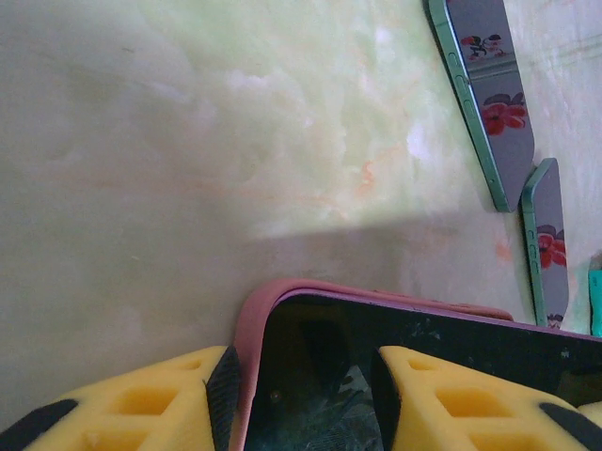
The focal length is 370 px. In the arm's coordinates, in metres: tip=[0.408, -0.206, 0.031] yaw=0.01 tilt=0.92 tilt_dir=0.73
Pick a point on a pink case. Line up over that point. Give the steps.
Pink case: pixel (260, 304)
Where the gripper would land: (291, 336)
Error right in the image ≈ -0.007 m
Error up in the image ≈ 0.009 m
Image right, in the arm's axes = (cos(yaw), sin(yaw)) = (cos(0.01), sin(0.01)) = (1.000, 0.010)
Image up, in the arm's axes = (-sin(yaw), cos(yaw)) = (-0.010, 1.000)
Move = error right × image right + error up × image up = -0.007 × (1.000, 0.010) + 0.009 × (-0.010, 1.000) = (-0.007, 0.009) m
Target = tip + move = (0.408, -0.206) + (-0.007, 0.009) = (0.401, -0.197) m
Distance to move = √((-0.007)² + 0.009²) = 0.011 m
Lined up before the move (within 0.02 m)? 0.011 < 0.02, so yes
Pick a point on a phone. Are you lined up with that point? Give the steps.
Phone: pixel (471, 28)
Where the gripper would land: (291, 336)
Error right in the image ≈ 0.112 m
Error up in the image ≈ 0.131 m
Image right, in the arm's axes = (cos(yaw), sin(yaw)) = (cos(0.01), sin(0.01)) = (1.000, 0.010)
Image up, in the arm's axes = (-sin(yaw), cos(yaw)) = (-0.010, 1.000)
Move = error right × image right + error up × image up = 0.112 × (1.000, 0.010) + 0.131 × (-0.010, 1.000) = (0.111, 0.132) m
Target = tip + move = (0.408, -0.206) + (0.111, 0.132) = (0.519, -0.074) m
Distance to move = √(0.111² + 0.132²) = 0.172 m
Lined up (within 0.02 m)? 0.172 ≥ 0.02, so no
